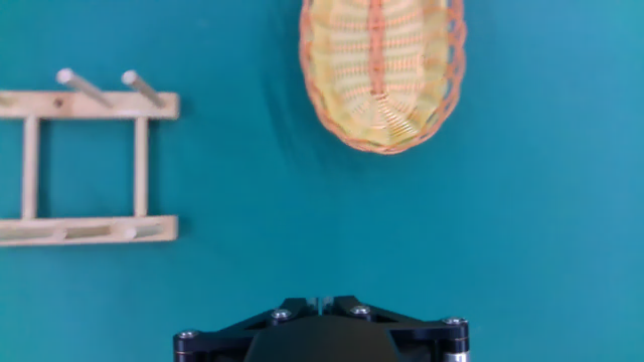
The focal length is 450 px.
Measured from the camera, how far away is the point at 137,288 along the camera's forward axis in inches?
16.62

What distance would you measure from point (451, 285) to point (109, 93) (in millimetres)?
367

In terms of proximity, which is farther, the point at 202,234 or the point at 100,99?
the point at 202,234

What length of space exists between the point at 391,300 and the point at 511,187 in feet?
0.541

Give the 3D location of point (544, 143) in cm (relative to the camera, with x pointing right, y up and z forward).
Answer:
(22.2, 4.5, 46.2)

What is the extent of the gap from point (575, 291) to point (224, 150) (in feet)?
1.237

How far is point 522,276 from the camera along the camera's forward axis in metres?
0.458

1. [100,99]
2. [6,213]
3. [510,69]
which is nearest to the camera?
[100,99]

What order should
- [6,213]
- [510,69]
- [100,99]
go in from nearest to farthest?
[100,99]
[6,213]
[510,69]

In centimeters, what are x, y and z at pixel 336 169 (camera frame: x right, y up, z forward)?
(1.0, 1.8, 44.1)

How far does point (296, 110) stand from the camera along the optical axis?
438 millimetres

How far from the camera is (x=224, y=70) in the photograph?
1.413 feet

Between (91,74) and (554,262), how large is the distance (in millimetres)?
483

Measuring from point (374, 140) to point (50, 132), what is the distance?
29.6 centimetres

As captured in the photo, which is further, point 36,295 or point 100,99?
point 36,295

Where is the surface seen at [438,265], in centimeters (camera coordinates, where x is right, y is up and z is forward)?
(11.1, -7.8, 45.0)

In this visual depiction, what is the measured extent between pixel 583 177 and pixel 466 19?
7.85 inches

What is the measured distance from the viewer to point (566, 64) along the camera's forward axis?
0.465 metres

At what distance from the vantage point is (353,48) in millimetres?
433

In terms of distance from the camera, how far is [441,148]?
0.451 meters

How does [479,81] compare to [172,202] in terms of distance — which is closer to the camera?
[172,202]

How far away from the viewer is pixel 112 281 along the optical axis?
42.0cm

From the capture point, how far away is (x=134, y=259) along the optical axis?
1.385 ft
